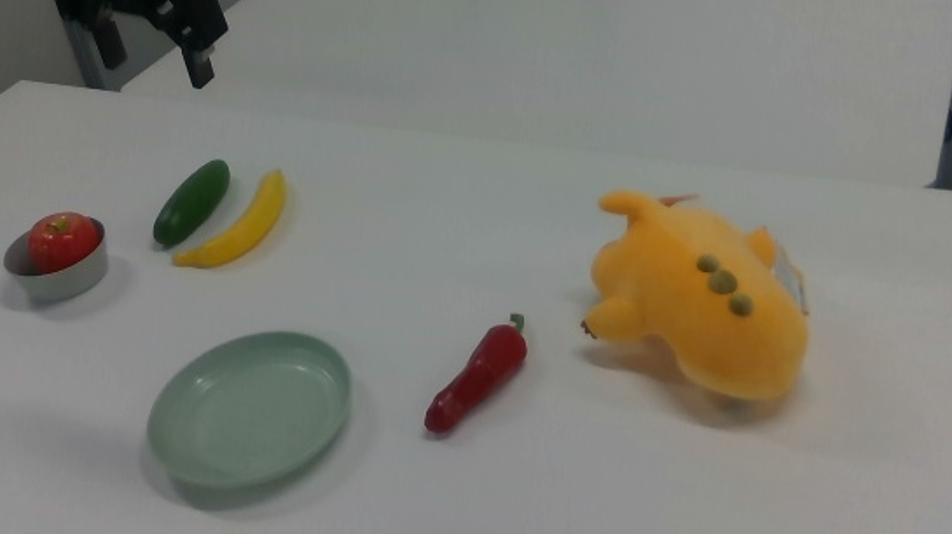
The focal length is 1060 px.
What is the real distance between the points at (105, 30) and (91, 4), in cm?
4.1
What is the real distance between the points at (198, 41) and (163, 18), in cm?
3.3
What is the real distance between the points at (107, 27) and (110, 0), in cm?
5.0
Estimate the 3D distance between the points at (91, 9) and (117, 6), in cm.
2.5
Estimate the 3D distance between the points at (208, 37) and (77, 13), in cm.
13.6
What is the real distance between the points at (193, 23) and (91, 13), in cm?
10.0
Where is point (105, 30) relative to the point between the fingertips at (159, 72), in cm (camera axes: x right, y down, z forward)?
-4.4, -3.4, -0.6
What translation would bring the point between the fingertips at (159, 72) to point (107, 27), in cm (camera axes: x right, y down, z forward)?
-4.3, -3.8, -0.4
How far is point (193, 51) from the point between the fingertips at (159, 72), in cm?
6.3
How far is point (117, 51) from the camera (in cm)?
90.2
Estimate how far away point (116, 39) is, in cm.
89.7
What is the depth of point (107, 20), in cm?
88.5
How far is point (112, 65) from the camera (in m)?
0.90
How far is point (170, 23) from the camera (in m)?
0.82
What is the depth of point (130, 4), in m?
0.82
